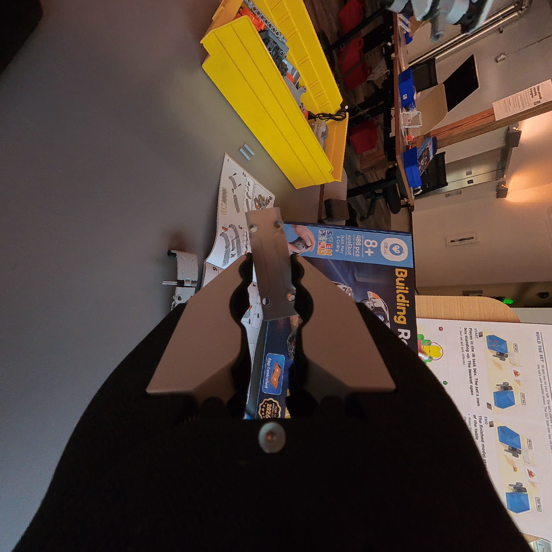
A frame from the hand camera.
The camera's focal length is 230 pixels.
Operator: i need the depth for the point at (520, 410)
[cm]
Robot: Depth: 34.3 cm.
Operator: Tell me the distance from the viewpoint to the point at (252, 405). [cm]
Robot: 35.6 cm.
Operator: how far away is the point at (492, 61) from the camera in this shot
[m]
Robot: The point at (492, 61) sits about 4.644 m away.
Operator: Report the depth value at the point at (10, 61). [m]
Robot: The point at (10, 61) sits about 0.182 m away.
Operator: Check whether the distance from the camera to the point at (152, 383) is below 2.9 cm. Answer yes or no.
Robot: No.
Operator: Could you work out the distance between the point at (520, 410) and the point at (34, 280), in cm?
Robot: Approximately 60.9 cm.
